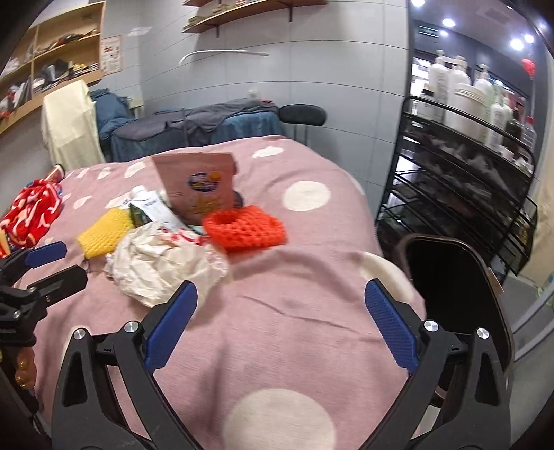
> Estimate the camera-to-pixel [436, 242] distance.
About 32.4 centimetres.
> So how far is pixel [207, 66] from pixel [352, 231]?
About 195.6 centimetres.
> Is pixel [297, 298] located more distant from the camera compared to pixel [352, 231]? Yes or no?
No.
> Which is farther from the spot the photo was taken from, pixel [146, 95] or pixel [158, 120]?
Pixel [146, 95].
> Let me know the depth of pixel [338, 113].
About 116.0 centimetres.
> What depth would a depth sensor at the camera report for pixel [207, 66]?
About 141.6 centimetres.
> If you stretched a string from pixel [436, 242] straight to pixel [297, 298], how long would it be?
About 32.3 centimetres.
